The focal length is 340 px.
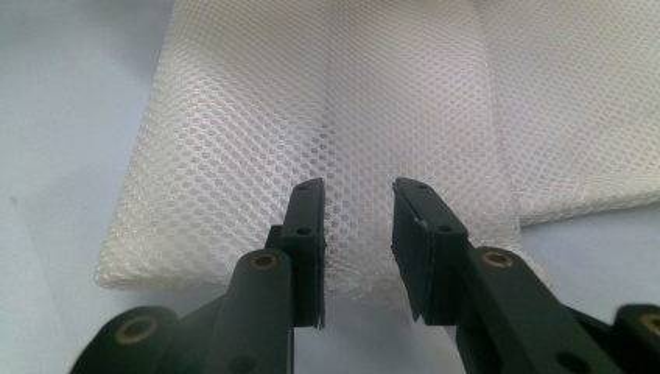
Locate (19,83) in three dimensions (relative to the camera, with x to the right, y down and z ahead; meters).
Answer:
(-0.172, -0.057, 0.186)

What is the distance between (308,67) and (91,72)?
0.124m

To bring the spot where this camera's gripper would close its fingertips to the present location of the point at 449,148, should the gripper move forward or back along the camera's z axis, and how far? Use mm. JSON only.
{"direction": "forward", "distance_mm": 39}

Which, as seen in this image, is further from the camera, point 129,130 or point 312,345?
point 129,130

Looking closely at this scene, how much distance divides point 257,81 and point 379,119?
62mm

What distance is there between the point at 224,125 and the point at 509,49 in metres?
0.158

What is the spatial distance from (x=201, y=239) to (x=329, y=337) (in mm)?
57

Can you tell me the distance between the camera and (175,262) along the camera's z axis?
10.0cm

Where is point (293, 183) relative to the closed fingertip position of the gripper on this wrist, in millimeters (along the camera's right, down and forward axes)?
(-23, -8, 19)

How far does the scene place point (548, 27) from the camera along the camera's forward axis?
0.188 m

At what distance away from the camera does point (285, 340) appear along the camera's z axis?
5.1 centimetres

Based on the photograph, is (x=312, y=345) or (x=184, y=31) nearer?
(x=312, y=345)

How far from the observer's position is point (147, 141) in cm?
13.5

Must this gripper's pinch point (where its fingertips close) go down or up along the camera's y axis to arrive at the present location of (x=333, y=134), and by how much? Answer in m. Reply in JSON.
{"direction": "up", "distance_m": 0.030}

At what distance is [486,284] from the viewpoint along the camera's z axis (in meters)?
0.062

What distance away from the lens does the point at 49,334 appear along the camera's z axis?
4.91 inches

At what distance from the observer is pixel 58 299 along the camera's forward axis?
0.429 feet

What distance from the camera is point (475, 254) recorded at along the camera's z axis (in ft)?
0.231

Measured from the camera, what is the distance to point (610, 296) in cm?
12.3

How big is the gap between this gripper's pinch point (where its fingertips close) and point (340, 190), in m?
0.023

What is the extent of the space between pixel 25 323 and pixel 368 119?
16.1 cm

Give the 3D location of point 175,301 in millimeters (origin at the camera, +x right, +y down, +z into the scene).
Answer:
(-51, 38, 112)

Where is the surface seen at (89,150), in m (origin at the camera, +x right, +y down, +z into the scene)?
(-0.117, -0.018, 0.164)

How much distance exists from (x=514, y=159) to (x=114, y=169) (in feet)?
0.607
